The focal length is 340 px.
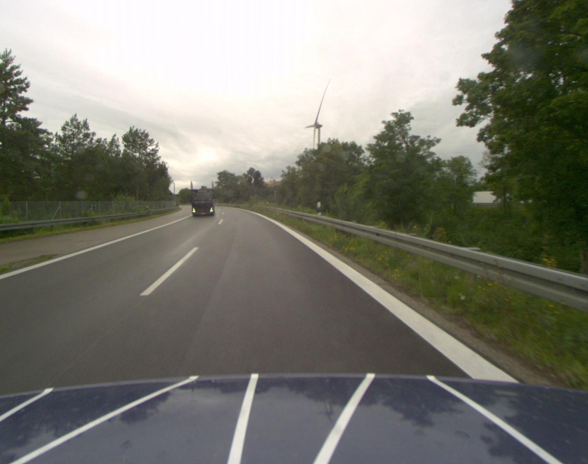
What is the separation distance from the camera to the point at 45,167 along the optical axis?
22.2m

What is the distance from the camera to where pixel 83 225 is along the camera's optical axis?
2217cm

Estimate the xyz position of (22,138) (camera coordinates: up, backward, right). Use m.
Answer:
(6.11, -20.22, -17.92)

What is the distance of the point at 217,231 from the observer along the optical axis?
724 inches

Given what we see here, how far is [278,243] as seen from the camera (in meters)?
12.7

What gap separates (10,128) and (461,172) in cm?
6626

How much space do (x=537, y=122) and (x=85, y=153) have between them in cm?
3186

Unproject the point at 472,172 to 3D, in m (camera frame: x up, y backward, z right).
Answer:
(11.03, -65.12, 31.54)

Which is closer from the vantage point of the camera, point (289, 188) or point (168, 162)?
point (168, 162)

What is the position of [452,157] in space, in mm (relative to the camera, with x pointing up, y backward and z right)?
(13994, -66343, 28718)

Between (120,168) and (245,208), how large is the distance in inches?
945

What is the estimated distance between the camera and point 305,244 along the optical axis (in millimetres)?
12138

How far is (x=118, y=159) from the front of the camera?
39854mm

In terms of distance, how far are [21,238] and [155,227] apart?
7914 millimetres

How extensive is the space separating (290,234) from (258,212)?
80.7 ft

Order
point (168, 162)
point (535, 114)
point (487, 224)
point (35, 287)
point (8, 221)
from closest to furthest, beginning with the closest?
point (35, 287)
point (535, 114)
point (8, 221)
point (487, 224)
point (168, 162)

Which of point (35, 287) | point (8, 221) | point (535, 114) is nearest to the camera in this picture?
point (35, 287)

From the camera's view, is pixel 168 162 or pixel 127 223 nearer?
pixel 127 223

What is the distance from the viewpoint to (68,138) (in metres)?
28.2

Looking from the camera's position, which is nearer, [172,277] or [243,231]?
[172,277]

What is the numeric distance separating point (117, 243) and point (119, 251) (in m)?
2.44

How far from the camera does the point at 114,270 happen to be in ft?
27.5

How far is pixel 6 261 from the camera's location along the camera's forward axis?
10142 mm
